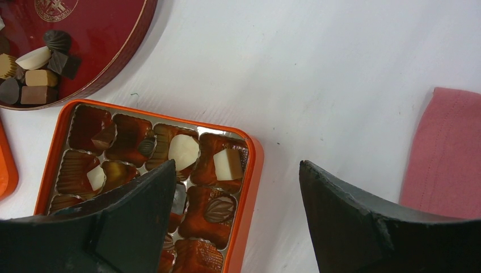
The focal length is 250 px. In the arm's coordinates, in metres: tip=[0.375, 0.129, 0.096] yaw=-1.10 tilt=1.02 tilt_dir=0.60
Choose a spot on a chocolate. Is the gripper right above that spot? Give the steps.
Chocolate: pixel (64, 63)
Where the gripper would land: (247, 165)
Offset right in the picture ≈ -0.213 m
Offset up in the picture ≈ 0.114 m
Picture right, in the arm's axes = (cos(yaw), sin(yaw)) = (cos(-1.10), sin(-1.10)) = (0.454, -0.891)
Picture up, in the arm's axes = (-sin(yaw), cos(yaw)) = (0.891, 0.454)
Move = offset right × picture right + offset up × picture up = -0.213 × (0.454, -0.891) + 0.114 × (0.891, 0.454) = (0.005, 0.242) m
New position = tip + move = (0.375, 0.129) + (0.005, 0.242) = (0.380, 0.371) m
Length of the move = √(0.005² + 0.242²) = 0.242 m
Lined up (within 0.02 m)? 0.242 ≥ 0.02, so no
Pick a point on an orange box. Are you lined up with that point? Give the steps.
Orange box: pixel (214, 135)
Where the gripper would land: (247, 165)
Offset right in the picture ≈ -0.032 m
Offset up in the picture ≈ 0.026 m
Picture right, in the arm's axes = (cos(yaw), sin(yaw)) = (cos(-1.10), sin(-1.10)) = (0.454, -0.891)
Picture up, in the arm's axes = (-sin(yaw), cos(yaw)) = (0.891, 0.454)
Move = offset right × picture right + offset up × picture up = -0.032 × (0.454, -0.891) + 0.026 × (0.891, 0.454) = (0.009, 0.040) m
New position = tip + move = (0.375, 0.129) + (0.009, 0.040) = (0.384, 0.169) m
Length of the move = √(0.009² + 0.040²) = 0.041 m
Lined up (within 0.02 m)? 0.041 ≥ 0.02, so no
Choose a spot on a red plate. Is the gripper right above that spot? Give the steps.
Red plate: pixel (105, 25)
Where the gripper would land: (247, 165)
Offset right in the picture ≈ -0.174 m
Offset up in the picture ≈ 0.163 m
Picture right, in the arm's axes = (cos(yaw), sin(yaw)) = (cos(-1.10), sin(-1.10)) = (0.454, -0.891)
Picture up, in the arm's axes = (-sin(yaw), cos(yaw)) = (0.891, 0.454)
Move = offset right × picture right + offset up × picture up = -0.174 × (0.454, -0.891) + 0.163 × (0.891, 0.454) = (0.066, 0.229) m
New position = tip + move = (0.375, 0.129) + (0.066, 0.229) = (0.441, 0.358) m
Length of the move = √(0.066² + 0.229²) = 0.238 m
Lined up (within 0.02 m)? 0.238 ≥ 0.02, so no
